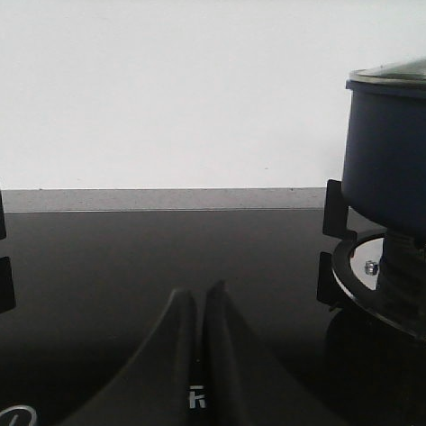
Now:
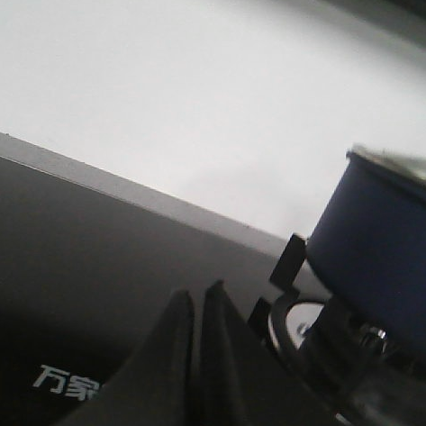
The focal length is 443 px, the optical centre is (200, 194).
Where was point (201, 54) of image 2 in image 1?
[181, 44]
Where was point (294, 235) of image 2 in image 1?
[331, 182]
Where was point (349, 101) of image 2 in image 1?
[345, 27]
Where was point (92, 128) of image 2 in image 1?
[110, 154]
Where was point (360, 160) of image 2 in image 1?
[361, 85]
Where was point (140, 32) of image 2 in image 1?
[118, 48]
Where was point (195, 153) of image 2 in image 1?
[213, 139]
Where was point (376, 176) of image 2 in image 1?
[380, 94]
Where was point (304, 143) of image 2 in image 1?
[315, 87]
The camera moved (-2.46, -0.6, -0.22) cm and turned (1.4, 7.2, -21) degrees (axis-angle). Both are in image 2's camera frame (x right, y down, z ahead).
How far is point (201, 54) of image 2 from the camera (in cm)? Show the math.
Same point in image 1: (181, 44)
Lens distortion: small
With the camera's turn undone = (181, 44) rotated by (-1.4, -7.2, 21) degrees = (180, 48)
Shift in x = 180 - 201 = -21 px
Pixels from centre = 180 - 200 = -20 px
Depth = (focal length * move right - pixels from centre * move ahead) / shift = (443 * (-2.46) - (-20) * (-0.22)) / (-21) = (-1089.78 - 4.4) / (-21) = -1094.18 / (-21) = 52.1 cm
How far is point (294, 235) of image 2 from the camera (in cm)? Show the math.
Same point in image 1: (331, 182)
Lens distortion: small
With the camera's turn undone = (331, 182) rotated by (-1.4, -7.2, 21) degrees = (267, 229)
Shift in x = 267 - 294 = -27 px
Pixels from centre = 267 - 200 = 67 px
Depth = (focal length * move right - pixels from centre * move ahead) / shift = (443 * (-2.46) - 67 * (-0.22)) / (-27) = (-1089.78 - (-14.74)) / (-27) = -1075.04 / (-27) = 39.8 cm
